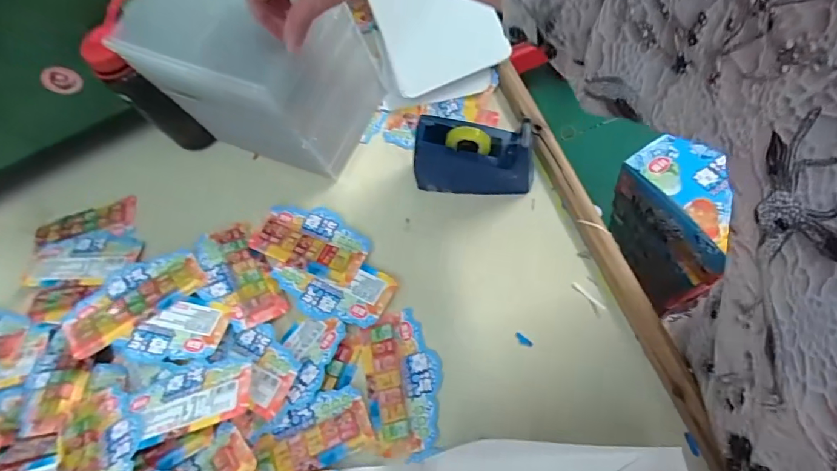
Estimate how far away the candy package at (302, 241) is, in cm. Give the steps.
Edge pixels: (261, 223), (366, 260)
True size ≈ 13.2 cm
Apparent size = √((366 − 261)² + (260 − 223)²) = 111 px
Focal length ≈ 470 px
Depth = focal length × true size ÷ apparent size = 470 × 13.2 ÷ 111 = 55.9 cm
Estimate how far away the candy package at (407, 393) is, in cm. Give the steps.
Edge pixels: (394, 313), (415, 455)
True size ≈ 15.1 cm
Apparent size = √((415 − 394)² + (455 − 313)²) = 144 px
Depth = focal length × true size ÷ apparent size = 470 × 15.1 ÷ 144 = 49.3 cm
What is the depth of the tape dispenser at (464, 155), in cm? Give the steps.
Edge pixels: (413, 153), (532, 159)
True size ≈ 13.8 cm
Apparent size = √((532 − 413)² + (159 − 153)²) = 119 px
Depth = focal length × true size ÷ apparent size = 470 × 13.8 ÷ 119 = 54.5 cm
